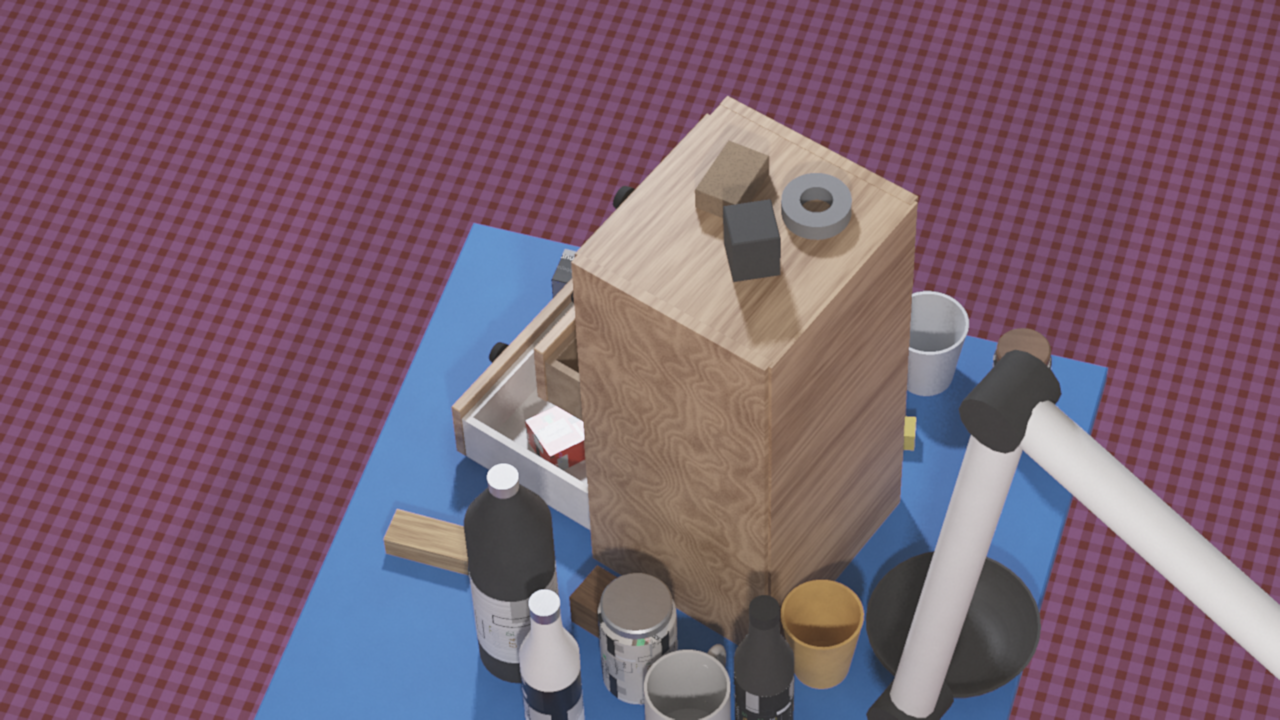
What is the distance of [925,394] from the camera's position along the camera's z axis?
3696 millimetres

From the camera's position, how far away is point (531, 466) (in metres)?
3.573

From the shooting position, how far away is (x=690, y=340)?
3143 mm

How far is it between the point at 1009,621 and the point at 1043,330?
1344 millimetres

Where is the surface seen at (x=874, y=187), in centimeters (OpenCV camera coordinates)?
(22.5, -16.6, 322.6)

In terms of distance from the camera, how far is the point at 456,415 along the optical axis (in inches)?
141.57

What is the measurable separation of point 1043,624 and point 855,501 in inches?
42.41

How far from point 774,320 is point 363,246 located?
1.872 meters

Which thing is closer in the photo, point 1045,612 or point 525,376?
point 525,376

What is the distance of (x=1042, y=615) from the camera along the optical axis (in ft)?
14.778

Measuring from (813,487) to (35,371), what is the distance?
70.18 inches

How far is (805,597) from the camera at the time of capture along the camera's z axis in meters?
3.452

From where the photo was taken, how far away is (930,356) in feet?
11.881

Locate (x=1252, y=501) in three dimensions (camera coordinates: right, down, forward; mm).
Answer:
(839, 194, 4606)

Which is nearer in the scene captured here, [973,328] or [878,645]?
[878,645]

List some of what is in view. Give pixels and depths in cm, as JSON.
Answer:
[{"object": "bottle", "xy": [764, 666], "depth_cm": 330.8}, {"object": "box", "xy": [732, 178], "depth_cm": 320.2}]

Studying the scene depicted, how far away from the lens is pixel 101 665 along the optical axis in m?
4.500

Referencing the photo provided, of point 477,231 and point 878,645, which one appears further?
point 477,231
